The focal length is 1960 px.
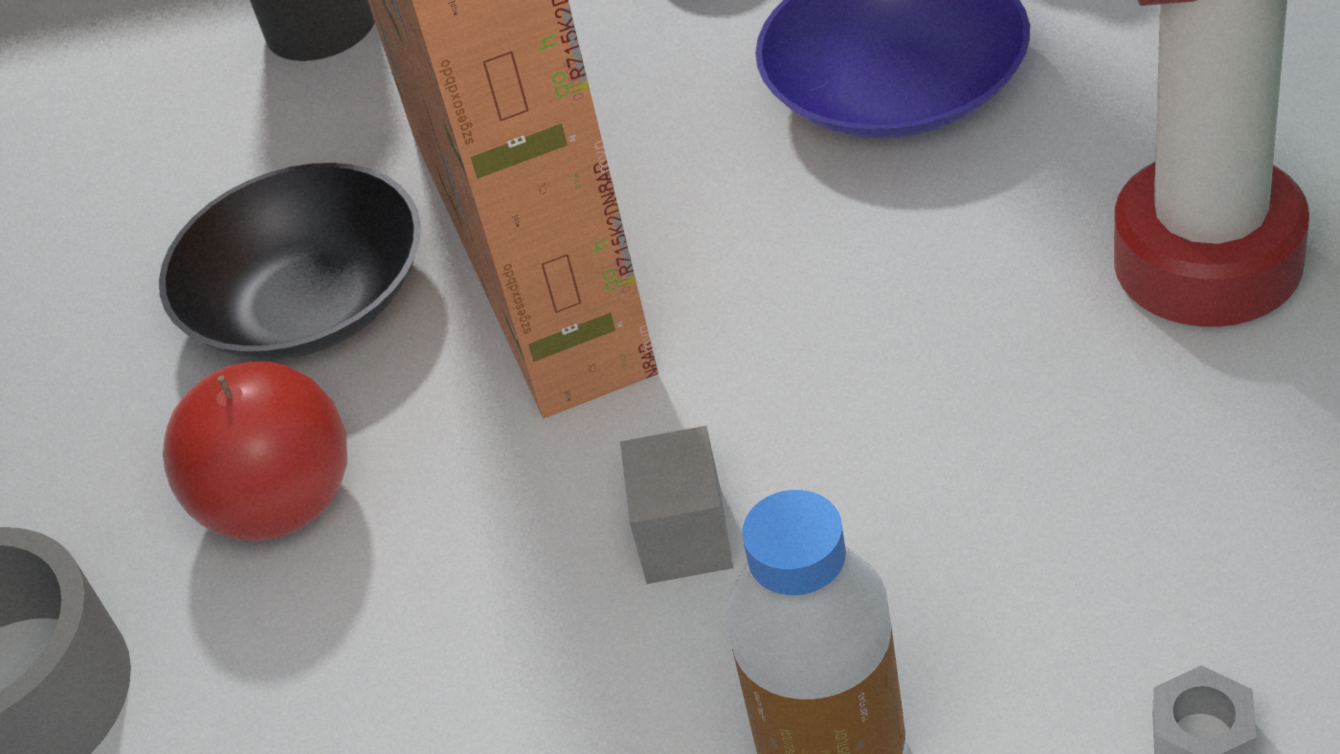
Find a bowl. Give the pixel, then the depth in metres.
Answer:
[890,60], 0.925 metres

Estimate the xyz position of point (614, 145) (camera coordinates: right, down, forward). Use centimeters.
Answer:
(-2.6, -10.9, 92.1)

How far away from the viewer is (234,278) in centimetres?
88.9

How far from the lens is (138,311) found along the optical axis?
2.938ft

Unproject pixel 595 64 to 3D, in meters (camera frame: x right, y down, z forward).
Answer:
(-0.037, -0.154, 0.965)

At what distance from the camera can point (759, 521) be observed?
588 millimetres

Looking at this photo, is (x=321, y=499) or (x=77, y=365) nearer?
(x=321, y=499)

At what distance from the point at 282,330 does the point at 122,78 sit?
0.23 metres

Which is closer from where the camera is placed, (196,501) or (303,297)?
(196,501)

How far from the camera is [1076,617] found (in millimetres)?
703

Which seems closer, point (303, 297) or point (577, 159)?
point (577, 159)

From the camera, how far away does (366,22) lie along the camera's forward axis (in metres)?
1.01

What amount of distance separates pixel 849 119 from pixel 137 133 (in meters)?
0.36

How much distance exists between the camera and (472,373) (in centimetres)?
83.4

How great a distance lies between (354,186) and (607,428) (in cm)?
18.5

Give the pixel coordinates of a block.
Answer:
(676,504)

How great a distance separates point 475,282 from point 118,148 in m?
0.23

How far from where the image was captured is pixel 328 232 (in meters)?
0.90

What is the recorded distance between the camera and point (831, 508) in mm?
587
